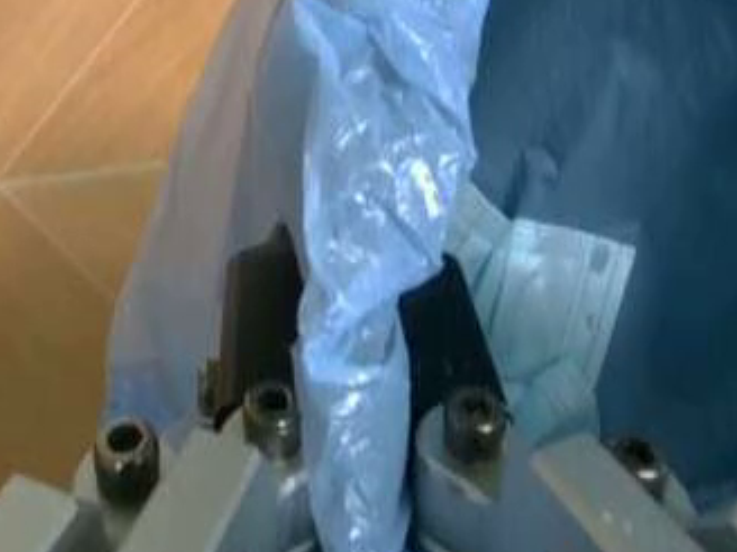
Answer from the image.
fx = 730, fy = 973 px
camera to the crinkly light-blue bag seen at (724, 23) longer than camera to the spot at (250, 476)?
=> Yes.
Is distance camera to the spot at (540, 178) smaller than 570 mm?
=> Yes.
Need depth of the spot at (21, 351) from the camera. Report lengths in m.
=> About 0.378 m.
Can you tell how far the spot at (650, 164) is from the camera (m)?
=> About 0.252 m.
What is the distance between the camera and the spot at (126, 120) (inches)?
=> About 17.1 in.
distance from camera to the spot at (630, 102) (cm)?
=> About 24.3 cm.
